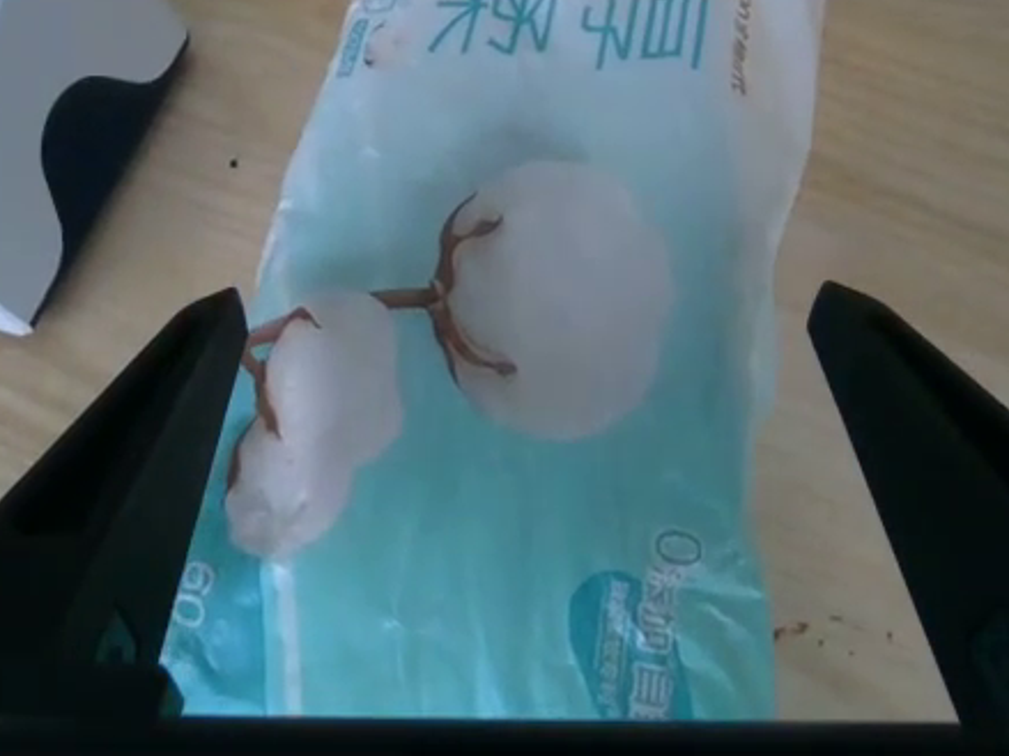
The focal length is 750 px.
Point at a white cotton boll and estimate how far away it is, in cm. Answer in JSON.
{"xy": [564, 283], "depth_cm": 13.4}
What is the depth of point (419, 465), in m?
0.126
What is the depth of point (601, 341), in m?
0.130
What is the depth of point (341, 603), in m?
0.121
